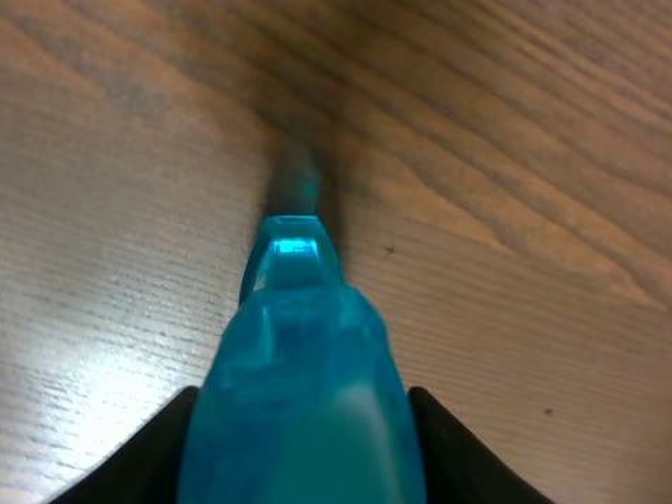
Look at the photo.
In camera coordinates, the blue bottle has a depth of three inches.
